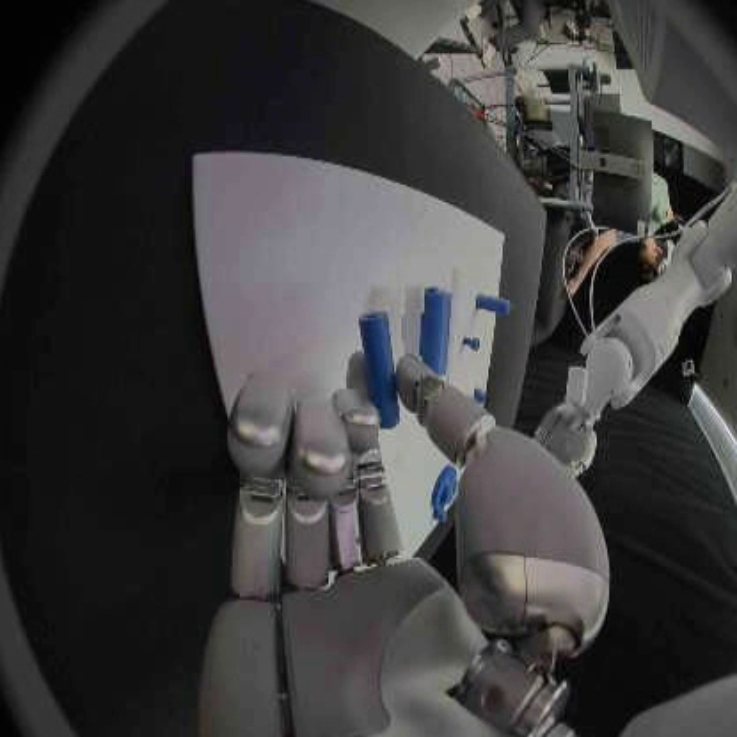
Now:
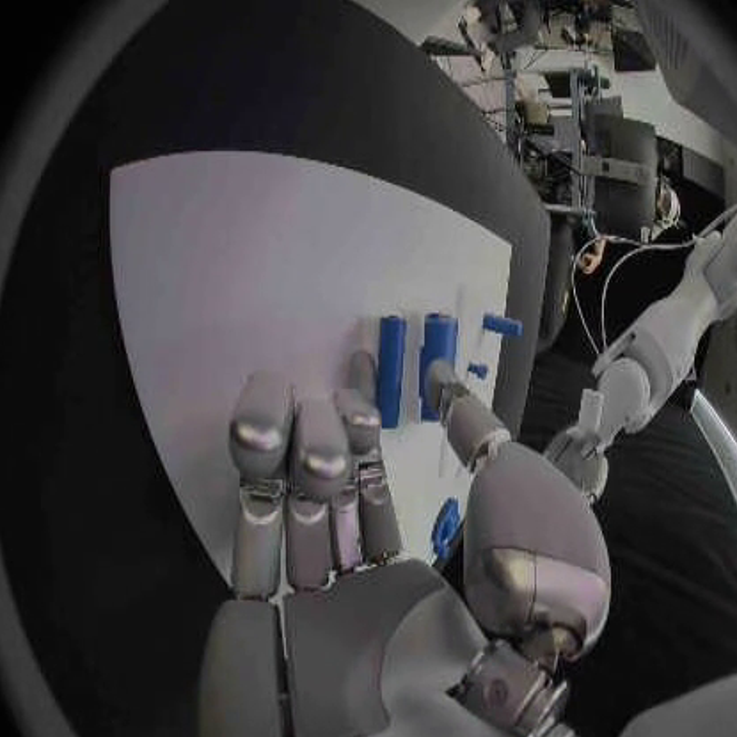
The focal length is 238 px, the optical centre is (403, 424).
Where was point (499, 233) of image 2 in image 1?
[494, 225]
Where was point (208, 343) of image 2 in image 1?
[260, 297]
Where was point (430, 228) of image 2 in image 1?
[430, 219]
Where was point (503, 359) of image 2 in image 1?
[497, 336]
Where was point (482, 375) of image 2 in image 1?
[475, 347]
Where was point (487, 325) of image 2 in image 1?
[480, 305]
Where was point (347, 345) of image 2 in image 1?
[362, 310]
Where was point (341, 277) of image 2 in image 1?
[359, 257]
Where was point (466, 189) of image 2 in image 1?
[461, 185]
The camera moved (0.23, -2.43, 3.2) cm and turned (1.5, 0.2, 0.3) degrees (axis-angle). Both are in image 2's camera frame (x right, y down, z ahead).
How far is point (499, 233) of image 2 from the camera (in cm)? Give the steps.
Same point in image 1: (494, 225)
Lens distortion: too large to triangulate
Depth ≈ 26.2 cm
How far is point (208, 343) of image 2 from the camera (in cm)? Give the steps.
Same point in image 1: (260, 297)
Lens distortion: too large to triangulate
Depth ≈ 7.4 cm
